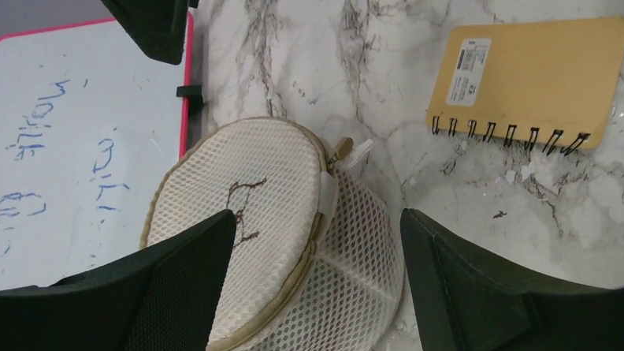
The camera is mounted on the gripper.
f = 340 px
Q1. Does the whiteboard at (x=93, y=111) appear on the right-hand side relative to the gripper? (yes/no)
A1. No

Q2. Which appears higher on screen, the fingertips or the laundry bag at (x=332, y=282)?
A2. In the camera image, the fingertips appear higher than the laundry bag at (x=332, y=282).

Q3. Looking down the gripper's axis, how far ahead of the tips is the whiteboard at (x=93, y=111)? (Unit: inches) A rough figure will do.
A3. Looks like 10 inches.

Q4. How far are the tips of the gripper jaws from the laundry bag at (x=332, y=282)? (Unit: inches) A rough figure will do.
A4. About 3 inches.

